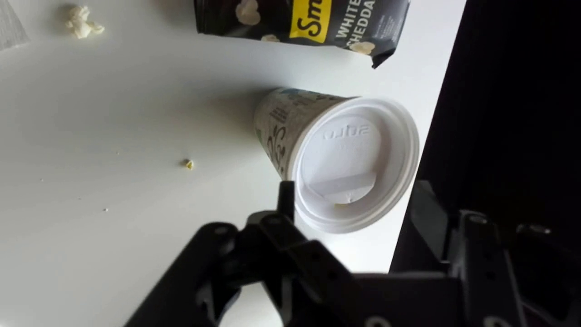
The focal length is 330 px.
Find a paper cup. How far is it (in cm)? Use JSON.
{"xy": [339, 142], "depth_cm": 20.6}
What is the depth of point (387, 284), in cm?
9.2
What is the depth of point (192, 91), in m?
0.265
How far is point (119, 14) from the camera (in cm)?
22.6
